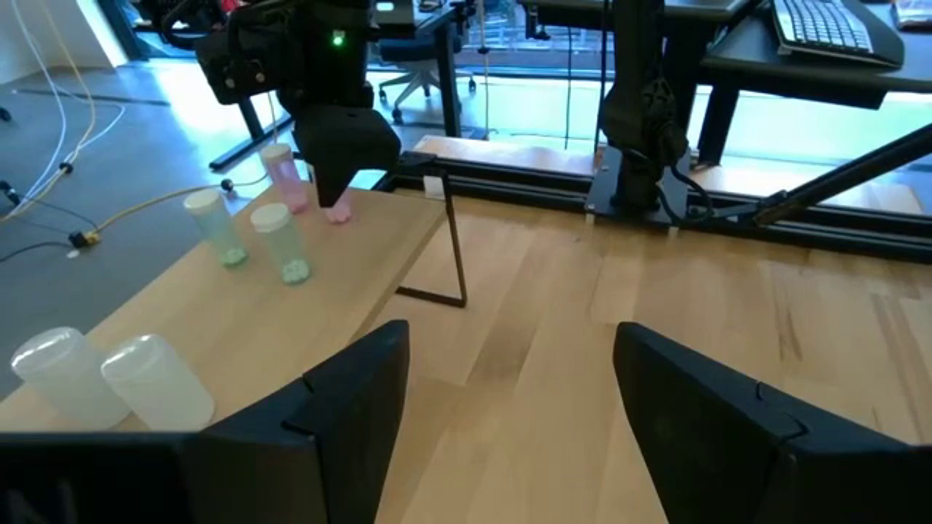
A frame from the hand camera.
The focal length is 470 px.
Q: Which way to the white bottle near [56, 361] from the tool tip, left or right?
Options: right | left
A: left
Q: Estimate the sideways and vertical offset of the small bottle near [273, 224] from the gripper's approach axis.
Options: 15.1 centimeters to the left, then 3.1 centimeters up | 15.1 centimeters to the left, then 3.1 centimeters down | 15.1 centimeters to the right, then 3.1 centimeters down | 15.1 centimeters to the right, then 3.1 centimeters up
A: 15.1 centimeters to the left, then 3.1 centimeters down
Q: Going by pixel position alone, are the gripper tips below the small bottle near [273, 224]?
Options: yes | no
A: yes
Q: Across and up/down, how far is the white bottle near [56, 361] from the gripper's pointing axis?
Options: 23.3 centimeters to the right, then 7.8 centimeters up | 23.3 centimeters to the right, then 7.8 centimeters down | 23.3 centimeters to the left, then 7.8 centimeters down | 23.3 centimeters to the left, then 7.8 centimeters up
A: 23.3 centimeters to the left, then 7.8 centimeters down
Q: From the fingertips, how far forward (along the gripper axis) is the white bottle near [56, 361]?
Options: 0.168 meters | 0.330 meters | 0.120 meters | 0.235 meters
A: 0.120 meters
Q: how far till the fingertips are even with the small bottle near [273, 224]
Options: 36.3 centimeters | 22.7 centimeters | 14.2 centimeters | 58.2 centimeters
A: 22.7 centimeters
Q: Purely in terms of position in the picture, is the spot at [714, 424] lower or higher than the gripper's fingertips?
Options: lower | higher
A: lower
